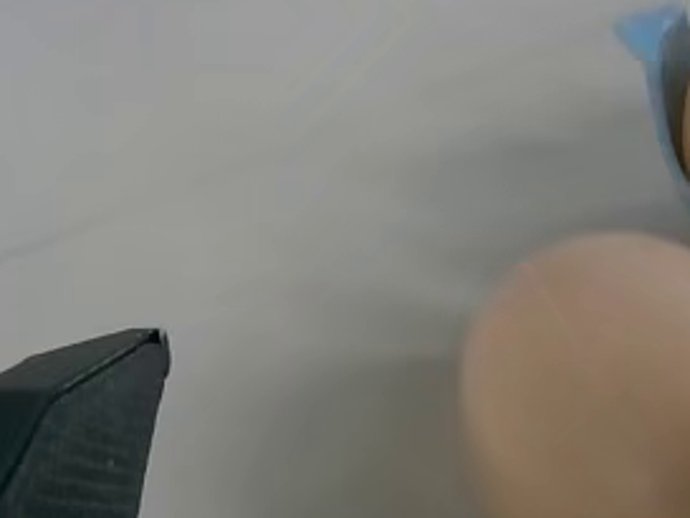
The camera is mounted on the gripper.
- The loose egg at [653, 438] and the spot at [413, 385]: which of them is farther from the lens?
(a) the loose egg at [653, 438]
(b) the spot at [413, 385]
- (b) the spot at [413, 385]
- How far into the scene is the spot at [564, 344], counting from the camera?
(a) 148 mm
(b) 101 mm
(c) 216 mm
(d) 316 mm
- (b) 101 mm
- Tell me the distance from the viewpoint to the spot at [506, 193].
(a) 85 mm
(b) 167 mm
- (b) 167 mm
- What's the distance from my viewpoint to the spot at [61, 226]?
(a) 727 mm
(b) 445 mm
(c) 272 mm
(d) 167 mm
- (d) 167 mm
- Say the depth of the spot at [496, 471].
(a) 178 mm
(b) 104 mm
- (b) 104 mm
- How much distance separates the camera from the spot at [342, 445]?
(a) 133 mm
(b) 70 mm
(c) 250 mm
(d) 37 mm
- (a) 133 mm
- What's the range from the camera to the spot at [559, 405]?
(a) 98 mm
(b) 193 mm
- (a) 98 mm
